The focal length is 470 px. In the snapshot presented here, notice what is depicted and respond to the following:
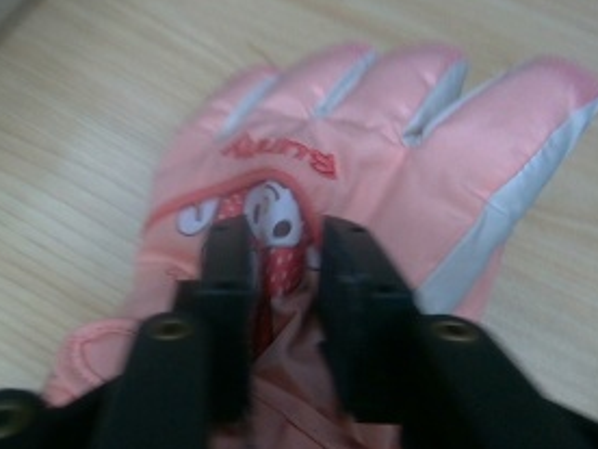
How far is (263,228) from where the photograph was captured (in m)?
0.110

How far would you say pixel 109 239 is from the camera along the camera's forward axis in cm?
17.8

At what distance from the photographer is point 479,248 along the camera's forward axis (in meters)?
0.118

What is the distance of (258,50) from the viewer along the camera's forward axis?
23.3 centimetres

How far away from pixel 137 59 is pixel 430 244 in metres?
0.171

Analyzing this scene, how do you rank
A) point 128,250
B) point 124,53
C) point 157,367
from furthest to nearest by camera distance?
point 124,53
point 128,250
point 157,367

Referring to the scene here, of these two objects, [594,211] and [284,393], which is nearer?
[284,393]

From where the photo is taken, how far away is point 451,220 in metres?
0.116

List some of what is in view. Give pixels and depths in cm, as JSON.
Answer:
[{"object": "glove", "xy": [419, 129], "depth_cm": 13.4}]

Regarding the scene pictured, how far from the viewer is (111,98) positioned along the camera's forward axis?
8.14 inches

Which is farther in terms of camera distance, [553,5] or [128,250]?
[553,5]

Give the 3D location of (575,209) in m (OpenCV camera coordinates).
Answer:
(0.119, -0.006, 0.222)

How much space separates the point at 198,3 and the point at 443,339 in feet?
0.744

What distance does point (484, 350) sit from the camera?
0.225ft

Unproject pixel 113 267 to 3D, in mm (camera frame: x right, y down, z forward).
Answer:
(-71, 17, 174)

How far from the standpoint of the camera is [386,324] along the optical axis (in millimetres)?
79

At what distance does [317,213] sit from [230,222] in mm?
22

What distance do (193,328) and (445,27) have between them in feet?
0.797
